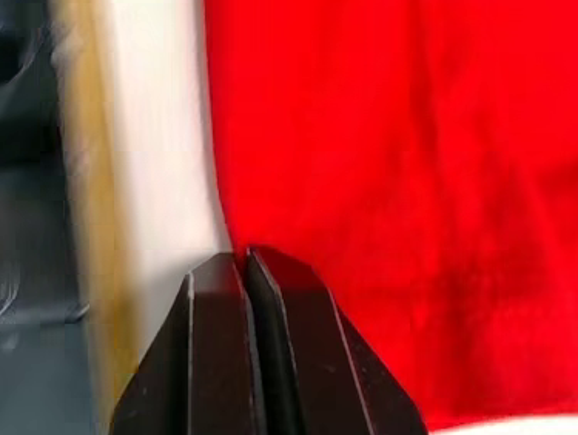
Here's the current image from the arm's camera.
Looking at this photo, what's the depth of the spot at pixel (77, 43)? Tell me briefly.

Close to 104 mm.

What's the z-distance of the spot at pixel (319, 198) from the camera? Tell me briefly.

Approximately 102 mm.

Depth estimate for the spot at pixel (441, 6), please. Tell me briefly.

111 mm or so.

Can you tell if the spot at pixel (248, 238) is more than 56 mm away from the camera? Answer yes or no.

yes

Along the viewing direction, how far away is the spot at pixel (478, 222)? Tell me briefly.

Estimated at 104 mm.

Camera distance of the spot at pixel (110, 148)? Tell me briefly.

The spot at pixel (110, 148) sits about 101 mm away.

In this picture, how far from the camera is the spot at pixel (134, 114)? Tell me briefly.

Looks like 102 mm.

